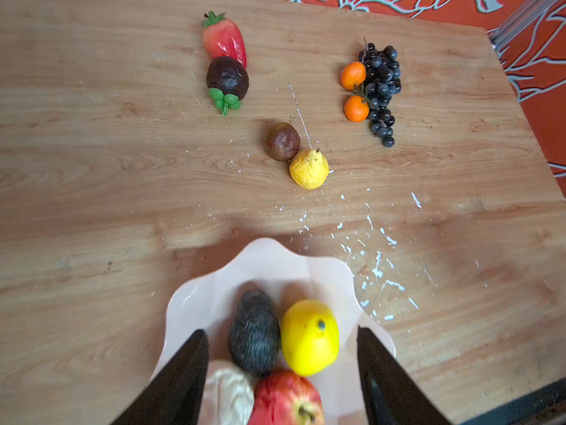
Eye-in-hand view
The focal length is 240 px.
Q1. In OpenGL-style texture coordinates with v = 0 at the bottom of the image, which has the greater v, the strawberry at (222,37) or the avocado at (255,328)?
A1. the strawberry

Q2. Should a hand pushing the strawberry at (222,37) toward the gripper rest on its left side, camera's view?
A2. yes

